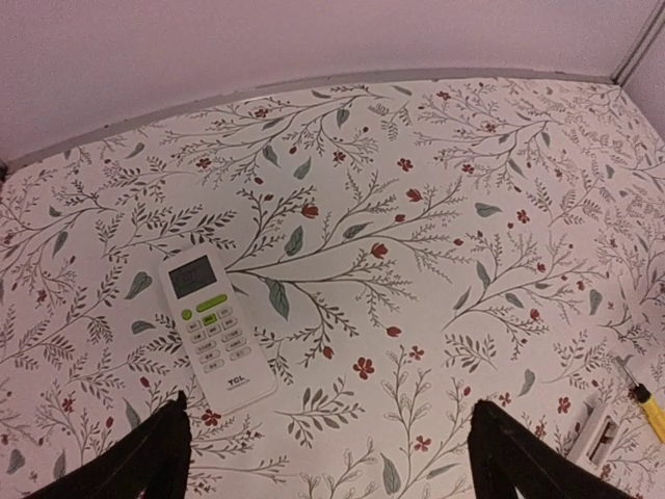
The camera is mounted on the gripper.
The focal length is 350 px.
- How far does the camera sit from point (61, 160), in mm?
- Depth: 347 millimetres.
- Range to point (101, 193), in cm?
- It's about 32.8 centimetres away.
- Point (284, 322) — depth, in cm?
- About 28.3 centimetres.
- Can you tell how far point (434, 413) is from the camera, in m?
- Looks like 0.255 metres.
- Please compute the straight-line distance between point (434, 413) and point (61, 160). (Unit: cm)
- 49.1 centimetres or so.
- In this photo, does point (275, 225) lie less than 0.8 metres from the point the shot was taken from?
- yep
